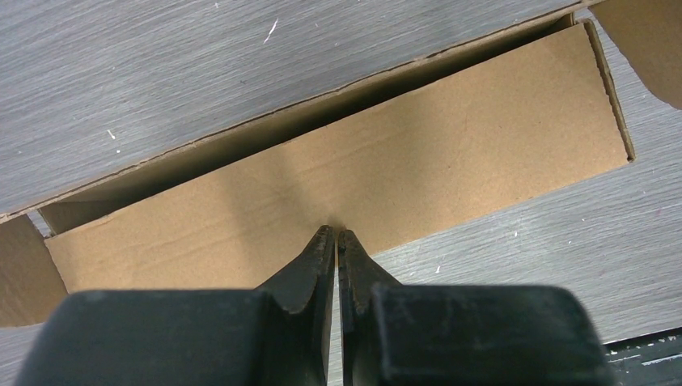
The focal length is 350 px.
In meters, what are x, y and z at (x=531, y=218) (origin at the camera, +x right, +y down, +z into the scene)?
(0.176, 0.024, 0.322)

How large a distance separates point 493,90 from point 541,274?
0.838ft

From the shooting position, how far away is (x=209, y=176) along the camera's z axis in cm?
15.3

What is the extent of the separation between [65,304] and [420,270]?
0.325 m

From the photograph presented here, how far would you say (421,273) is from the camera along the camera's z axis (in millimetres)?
336

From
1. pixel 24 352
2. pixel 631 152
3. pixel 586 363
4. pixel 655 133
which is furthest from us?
pixel 24 352

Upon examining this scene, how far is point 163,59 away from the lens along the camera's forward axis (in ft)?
1.076

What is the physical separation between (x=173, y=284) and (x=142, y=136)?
233 mm

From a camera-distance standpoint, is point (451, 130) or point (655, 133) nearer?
point (451, 130)

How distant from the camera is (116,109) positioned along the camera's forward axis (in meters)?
0.337

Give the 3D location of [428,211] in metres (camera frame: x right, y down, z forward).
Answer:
(0.037, 0.008, 0.149)

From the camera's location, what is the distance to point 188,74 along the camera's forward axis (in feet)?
1.076

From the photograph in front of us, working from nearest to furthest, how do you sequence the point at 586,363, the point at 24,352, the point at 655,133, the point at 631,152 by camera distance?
1. the point at 586,363
2. the point at 631,152
3. the point at 655,133
4. the point at 24,352

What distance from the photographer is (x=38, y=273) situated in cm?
15.6

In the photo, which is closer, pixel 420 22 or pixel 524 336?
pixel 524 336

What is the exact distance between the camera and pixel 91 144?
0.343 meters

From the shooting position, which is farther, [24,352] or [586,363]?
[24,352]

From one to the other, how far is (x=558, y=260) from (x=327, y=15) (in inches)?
12.22

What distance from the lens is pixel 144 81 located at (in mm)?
332

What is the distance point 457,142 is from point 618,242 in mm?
279

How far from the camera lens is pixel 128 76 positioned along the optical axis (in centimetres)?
33.2

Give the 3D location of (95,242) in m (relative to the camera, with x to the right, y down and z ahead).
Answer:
(-0.114, 0.023, 0.160)

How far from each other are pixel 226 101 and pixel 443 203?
253mm
